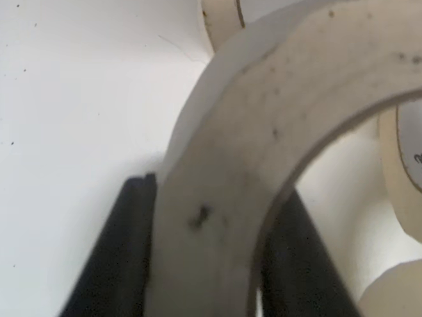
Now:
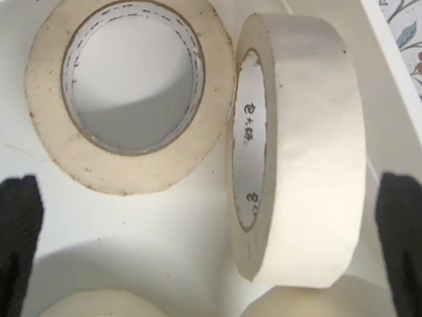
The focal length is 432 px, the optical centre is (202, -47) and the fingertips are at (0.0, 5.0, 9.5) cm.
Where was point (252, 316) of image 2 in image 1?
[403, 275]
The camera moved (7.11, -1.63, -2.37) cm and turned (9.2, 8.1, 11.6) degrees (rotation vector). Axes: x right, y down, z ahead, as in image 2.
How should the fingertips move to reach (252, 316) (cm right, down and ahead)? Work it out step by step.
Same point in image 1: (403, 275)
Lens distortion: small
Corrected for the turn = (403, 275) rotated by (-9.2, -8.1, -11.6) degrees = (424, 322)
Parallax in x = 424 - 252 = 172 px
Pixels from centre = 424 - 202 = 222 px
Depth = (focal length × move right - pixels from centre × move ahead) / parallax = (432 × 7.11 - 222 × (-2.37)) / 172 = (3071.52 - (-526.14)) / 172 = 3597.66 / 172 = 20.9 cm
Right of the camera ≈ 2.4 cm
Down from the camera ≈ 16.4 cm
From the fingertips = (right, down, depth) - fingertips = (2.4, 16.4, 20.9) - (0.0, 5.0, 9.5) = (2.4, 11.4, 11.4) cm
Between the fingers? no
